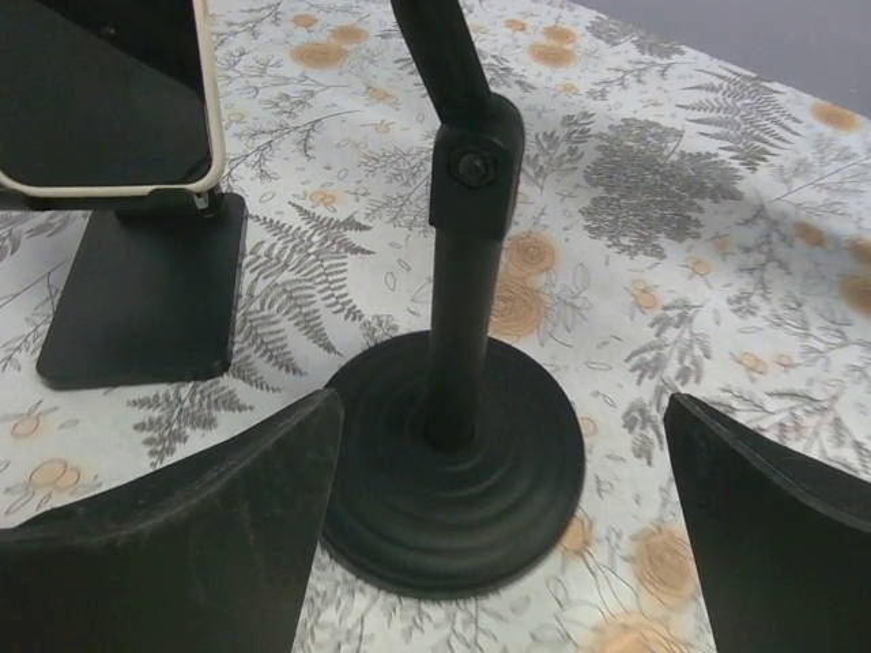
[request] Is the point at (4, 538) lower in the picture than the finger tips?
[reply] Yes.
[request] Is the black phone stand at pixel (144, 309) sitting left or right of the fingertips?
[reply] left
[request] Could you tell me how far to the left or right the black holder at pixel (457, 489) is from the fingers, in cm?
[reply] 1.8 left
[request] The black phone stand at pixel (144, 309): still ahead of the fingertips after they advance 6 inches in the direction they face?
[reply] No.
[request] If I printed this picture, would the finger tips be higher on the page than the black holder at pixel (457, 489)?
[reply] Yes.
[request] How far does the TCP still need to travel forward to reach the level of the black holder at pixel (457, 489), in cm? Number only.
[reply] 1.1
